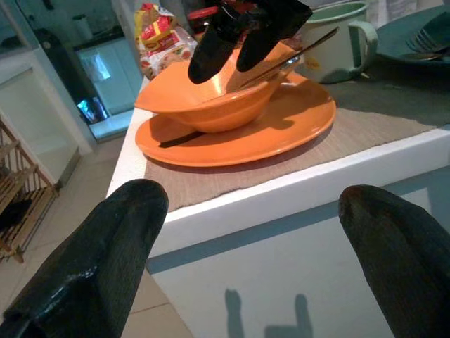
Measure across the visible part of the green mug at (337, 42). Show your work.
Real span: about 8.8 cm
Opposite edges: (302, 42), (377, 42)
Apparent span = 377 - 302 = 75 px
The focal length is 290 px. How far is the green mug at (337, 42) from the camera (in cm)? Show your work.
Distance from the camera = focal length * real span / apparent span = 290 * 8.8 / 75 = 34.0 cm
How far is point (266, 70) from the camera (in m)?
0.315
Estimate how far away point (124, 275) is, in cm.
7.2
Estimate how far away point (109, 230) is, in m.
0.068
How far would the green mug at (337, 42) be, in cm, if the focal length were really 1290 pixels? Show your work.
Distance from the camera = focal length * real span / apparent span = 1290 * 8.8 / 75 = 151.4 cm
